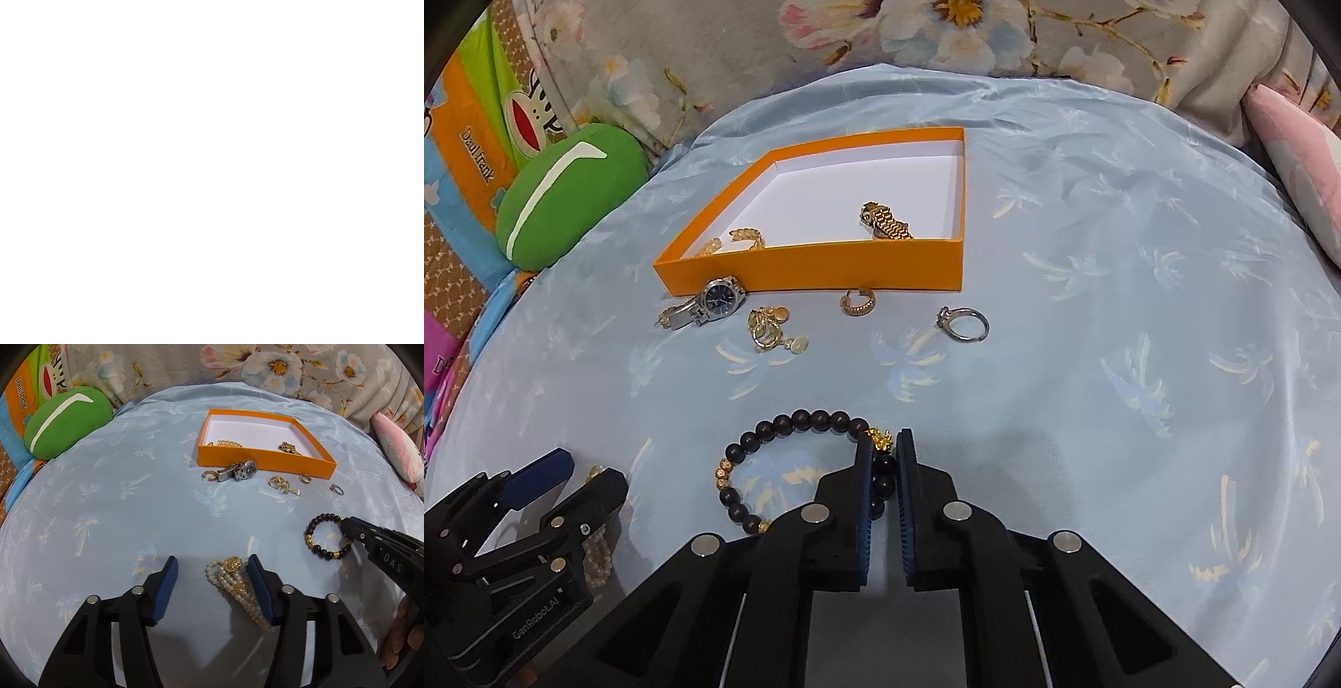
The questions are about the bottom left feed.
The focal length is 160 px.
Input: does the blue palm-print cloth at (x=106, y=508) sit closer to the lens than pixel (x=219, y=405) does
Output: Yes
Input: Pixel (x=207, y=475) and pixel (x=215, y=498): which one is nearer to the camera?
Output: pixel (x=215, y=498)
Input: Between pixel (x=215, y=498) and the blue palm-print cloth at (x=106, y=508), what's the distance? I need it in inches. Number only.
Output: 5.1
Input: Work out how far pixel (x=262, y=590) is from pixel (x=219, y=405). I need it in inches. Number only.
Output: 18.7
Input: What's the spatial distance between pixel (x=342, y=571) and pixel (x=285, y=586)? I need it in inches. Number only.
Output: 3.8
